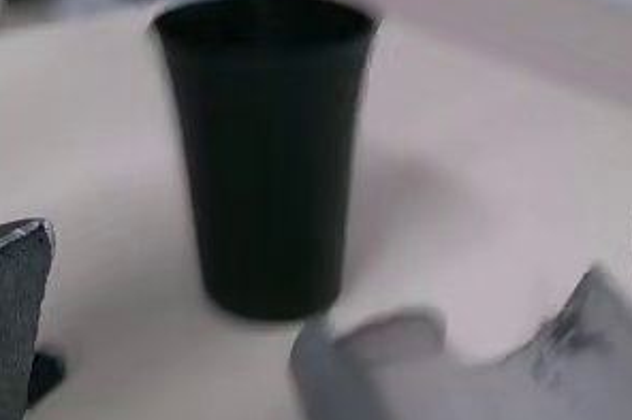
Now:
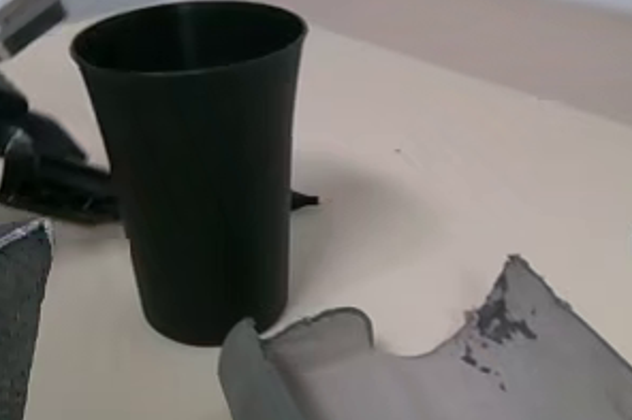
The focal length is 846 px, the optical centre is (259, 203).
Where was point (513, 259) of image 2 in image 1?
[592, 271]
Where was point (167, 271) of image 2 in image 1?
[241, 261]
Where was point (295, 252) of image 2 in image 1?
[365, 248]
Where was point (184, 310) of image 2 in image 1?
[255, 300]
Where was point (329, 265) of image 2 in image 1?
[399, 263]
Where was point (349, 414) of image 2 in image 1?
[417, 417]
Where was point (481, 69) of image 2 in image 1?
[559, 71]
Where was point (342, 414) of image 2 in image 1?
[410, 416]
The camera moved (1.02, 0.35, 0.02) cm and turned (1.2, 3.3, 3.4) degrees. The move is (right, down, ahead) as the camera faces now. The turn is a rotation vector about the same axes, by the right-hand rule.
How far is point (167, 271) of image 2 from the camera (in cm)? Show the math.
In image 1: (241, 261)
Lens distortion: small
Corrected for the turn = (241, 261) rotated by (-1.2, -3.3, -3.4) degrees = (196, 281)
Parallax in x = 196 − 167 = 29 px
Pixels from centre = 196 − 259 = -63 px
Depth = (focal length × move right − pixels from centre × move ahead) ÷ parallax = (846 × 1.02 − (-63) × 0.02) ÷ 29 = (862.92 − (-1.26)) ÷ 29 = 864.18 ÷ 29 = 29.8 cm
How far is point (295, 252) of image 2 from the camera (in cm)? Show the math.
In image 1: (365, 248)
Lens distortion: small
Corrected for the turn = (365, 248) rotated by (-1.2, -3.3, -3.4) degrees = (319, 261)
Parallax in x = 319 − 295 = 24 px
Pixels from centre = 319 − 259 = 60 px
Depth = (focal length × move right − pixels from centre × move ahead) ÷ parallax = (846 × 1.02 − 60 × 0.02) ÷ 24 = (862.92 − 1.2) ÷ 24 = 861.72 ÷ 24 = 35.9 cm
